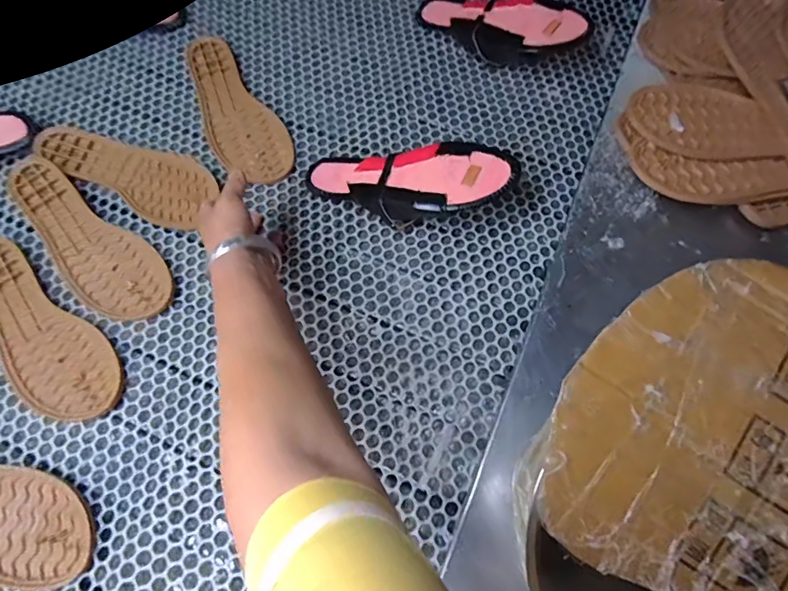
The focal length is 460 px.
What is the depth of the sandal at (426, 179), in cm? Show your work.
Endpoints: (314, 193), (520, 165)
Physical size ≈ 22.9 cm
Size in the image = sqrt((520 - 314)^2 + (193 - 165)^2) = 208 px
Depth = focal length * physical size / size in the image = 460 * 22.9 / 208 = 50.6 cm
